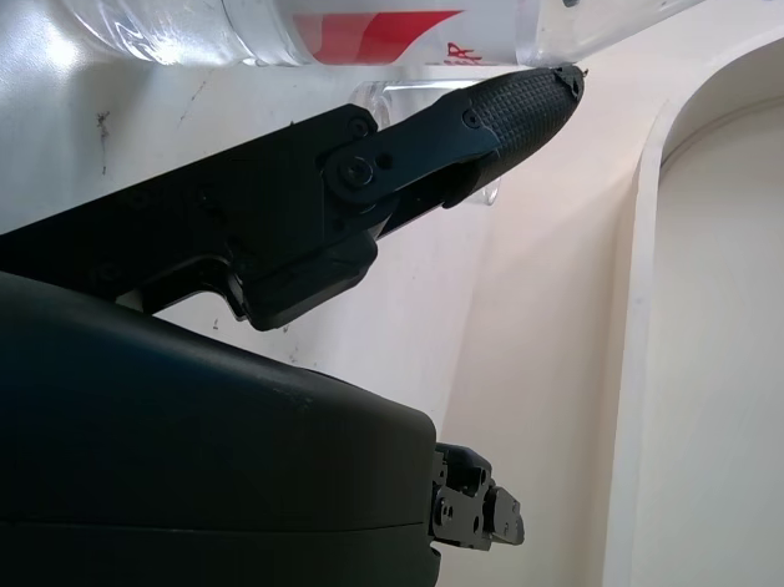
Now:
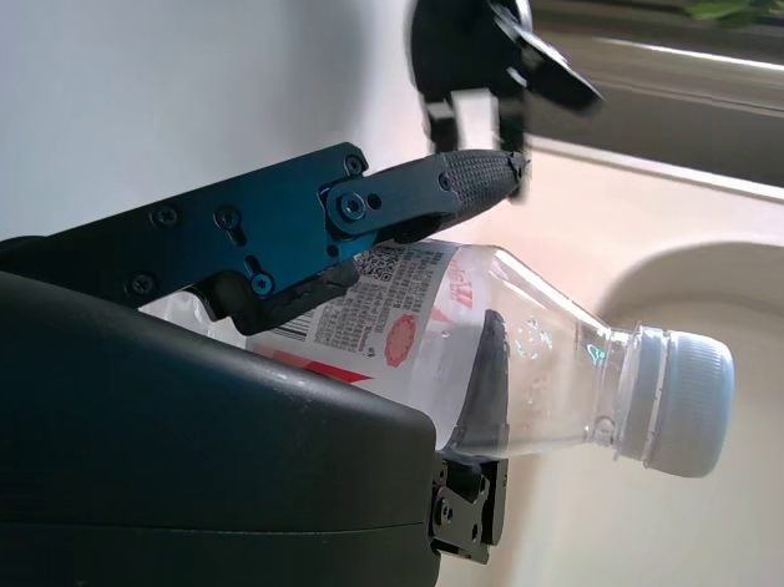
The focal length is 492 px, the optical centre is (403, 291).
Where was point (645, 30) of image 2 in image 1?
out of view
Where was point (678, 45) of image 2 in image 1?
out of view
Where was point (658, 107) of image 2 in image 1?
out of view
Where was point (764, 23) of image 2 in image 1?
out of view
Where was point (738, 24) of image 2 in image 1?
out of view
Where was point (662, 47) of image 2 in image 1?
out of view
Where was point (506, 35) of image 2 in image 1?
out of view
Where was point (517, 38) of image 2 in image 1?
out of view
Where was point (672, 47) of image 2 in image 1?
out of view
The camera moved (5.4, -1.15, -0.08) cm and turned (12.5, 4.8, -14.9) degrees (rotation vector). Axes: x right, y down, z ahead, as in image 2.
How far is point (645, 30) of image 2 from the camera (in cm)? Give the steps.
Match in image 1: out of view, so can't triangulate
Depth ≈ 148.8 cm
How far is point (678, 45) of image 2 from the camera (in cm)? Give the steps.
Match in image 1: out of view, so can't triangulate
Depth ≈ 146.5 cm
